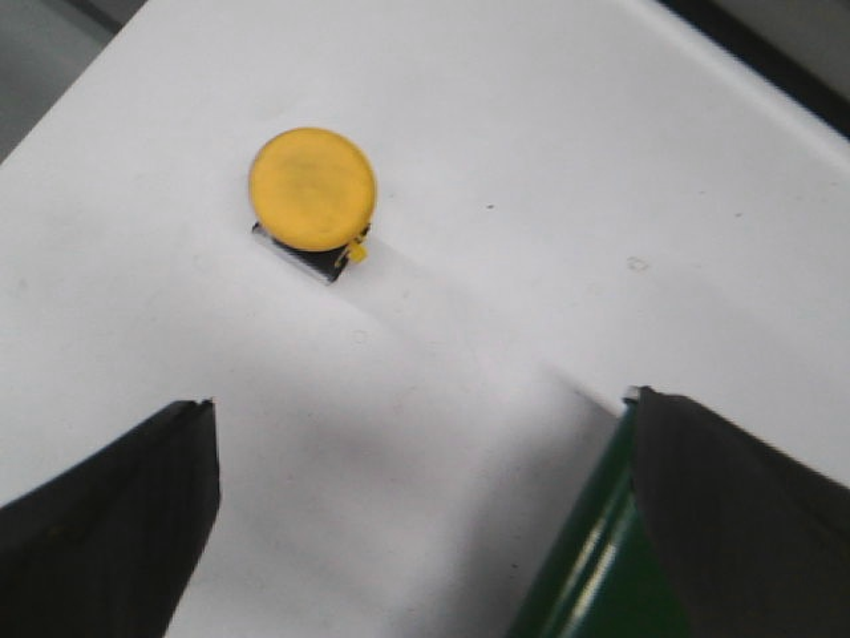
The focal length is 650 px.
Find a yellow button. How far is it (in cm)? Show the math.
Location: (315, 190)
Edges: (257, 156), (368, 229)
Apparent span = sqrt((368 - 257)**2 + (229 - 156)**2) = 133 px
True span ~ 3.9 cm
Distance from the camera = focal length * true span / apparent span = 650 * 3.9 / 133 = 19.1 cm
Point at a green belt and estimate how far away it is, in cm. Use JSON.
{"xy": [598, 565], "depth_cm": 19.6}
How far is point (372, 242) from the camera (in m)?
0.271
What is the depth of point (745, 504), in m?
0.085
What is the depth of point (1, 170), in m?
0.250
